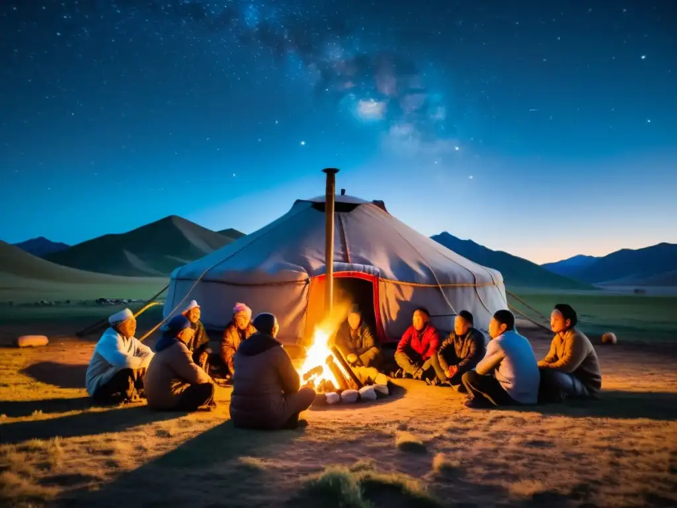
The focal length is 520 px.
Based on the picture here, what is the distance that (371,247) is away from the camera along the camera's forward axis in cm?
891

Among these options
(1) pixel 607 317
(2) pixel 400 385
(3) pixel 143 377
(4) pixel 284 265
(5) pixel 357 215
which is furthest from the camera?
(1) pixel 607 317

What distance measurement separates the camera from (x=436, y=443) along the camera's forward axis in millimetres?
3934

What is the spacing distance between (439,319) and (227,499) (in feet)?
19.8

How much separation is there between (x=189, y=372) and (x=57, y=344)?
6.60 m

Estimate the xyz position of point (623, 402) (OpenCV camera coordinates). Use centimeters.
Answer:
(286, 149, 521)

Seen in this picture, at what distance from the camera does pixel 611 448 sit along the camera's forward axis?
12.2 feet

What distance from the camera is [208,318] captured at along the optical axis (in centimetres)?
837

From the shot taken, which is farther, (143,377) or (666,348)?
(666,348)

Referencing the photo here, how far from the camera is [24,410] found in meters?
4.99

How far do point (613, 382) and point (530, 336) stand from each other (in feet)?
17.8

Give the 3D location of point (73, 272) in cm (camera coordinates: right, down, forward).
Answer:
(-2735, 194, 5347)

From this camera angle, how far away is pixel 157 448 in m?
3.77

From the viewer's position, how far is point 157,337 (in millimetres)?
11289

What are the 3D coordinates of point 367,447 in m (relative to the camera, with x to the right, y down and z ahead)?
(0.21, 1.43, 3.84)

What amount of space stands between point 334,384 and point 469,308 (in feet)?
12.1

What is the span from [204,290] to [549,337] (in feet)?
25.7

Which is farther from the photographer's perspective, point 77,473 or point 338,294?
point 338,294

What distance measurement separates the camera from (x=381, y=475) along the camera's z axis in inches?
124

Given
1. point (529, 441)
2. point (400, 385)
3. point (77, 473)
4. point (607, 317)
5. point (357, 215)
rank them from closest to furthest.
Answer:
1. point (77, 473)
2. point (529, 441)
3. point (400, 385)
4. point (357, 215)
5. point (607, 317)

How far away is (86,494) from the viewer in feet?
9.51

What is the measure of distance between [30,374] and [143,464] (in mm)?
4557

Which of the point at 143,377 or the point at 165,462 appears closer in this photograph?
the point at 165,462
